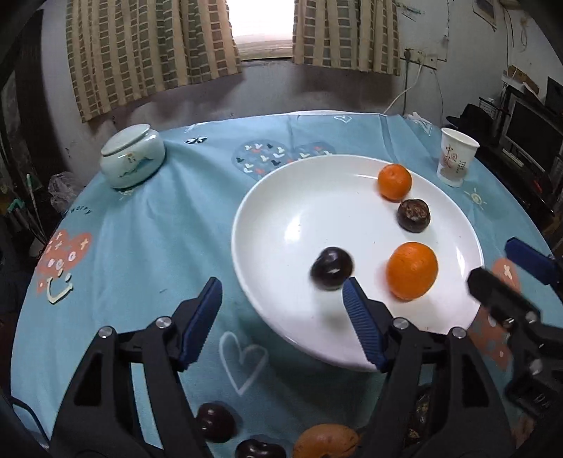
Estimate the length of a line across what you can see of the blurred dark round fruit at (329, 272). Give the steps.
Actual span ≈ 3.7 cm
Opposite edges: (317, 287), (346, 251)
Apparent span = √((346 - 317)² + (287 - 251)²) = 46 px
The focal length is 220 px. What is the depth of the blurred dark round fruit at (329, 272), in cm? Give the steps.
Distance = focal length × actual span / apparent span = 220 × 3.7 / 46 = 17.7 cm
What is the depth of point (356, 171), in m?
0.268
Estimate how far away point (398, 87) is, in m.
0.790
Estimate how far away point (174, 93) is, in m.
0.771
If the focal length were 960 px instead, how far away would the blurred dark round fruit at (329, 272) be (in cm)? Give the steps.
Distance = focal length × actual span / apparent span = 960 × 3.7 / 46 = 77.2 cm
